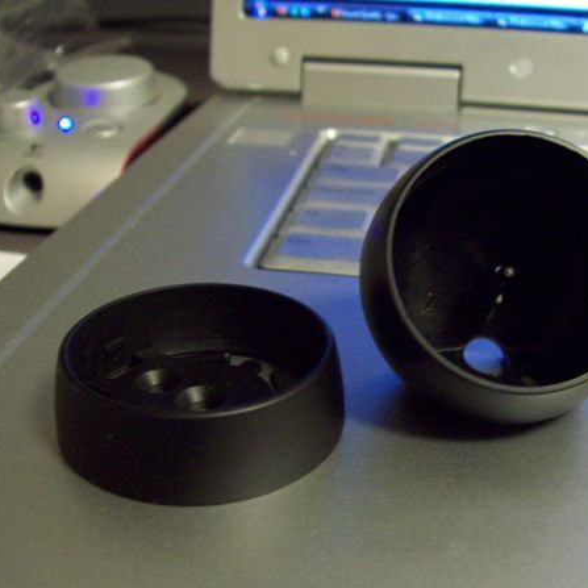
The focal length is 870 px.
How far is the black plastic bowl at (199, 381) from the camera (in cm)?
15.5
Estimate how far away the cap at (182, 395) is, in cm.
15.5
